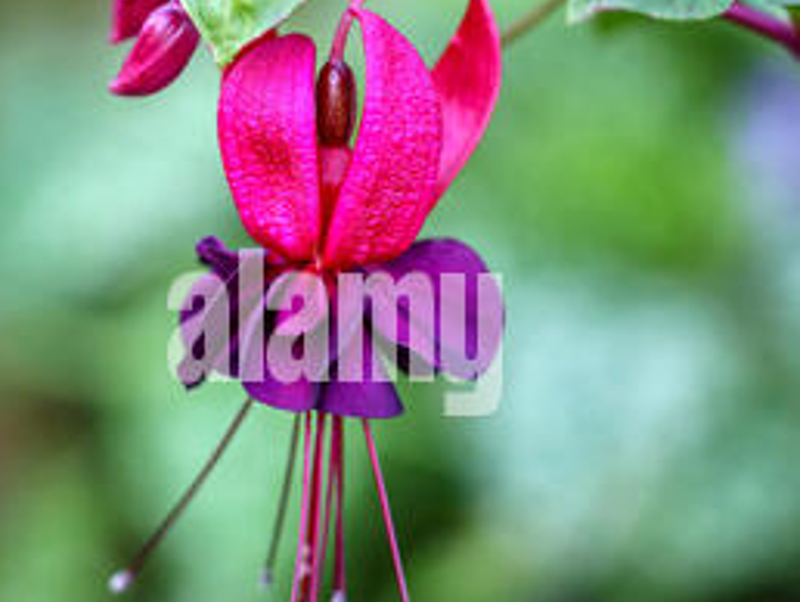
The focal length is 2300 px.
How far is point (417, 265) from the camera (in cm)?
23.0
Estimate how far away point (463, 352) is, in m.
0.229
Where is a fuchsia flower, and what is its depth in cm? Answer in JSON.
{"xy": [330, 249], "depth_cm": 22.7}
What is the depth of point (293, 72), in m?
0.221
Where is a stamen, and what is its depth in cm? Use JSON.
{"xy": [299, 584], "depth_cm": 23.7}
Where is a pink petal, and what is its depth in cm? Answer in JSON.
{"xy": [389, 153], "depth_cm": 22.0}
